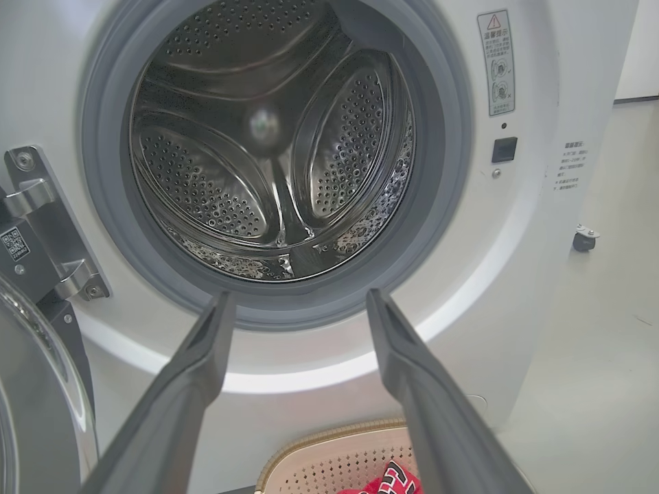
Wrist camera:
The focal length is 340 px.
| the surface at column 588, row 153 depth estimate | 338 mm |
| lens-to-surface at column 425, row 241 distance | 358 mm |
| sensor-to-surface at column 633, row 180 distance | 1559 mm |
